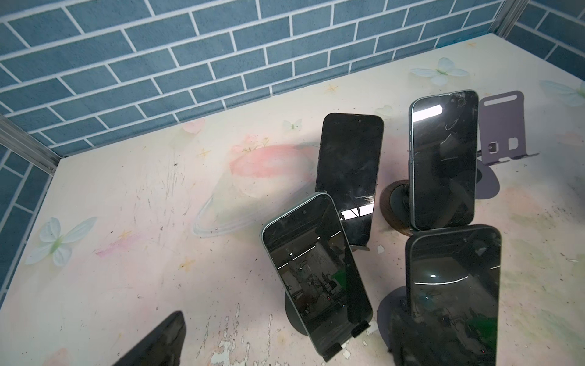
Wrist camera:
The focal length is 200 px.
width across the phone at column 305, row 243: 0.07 m
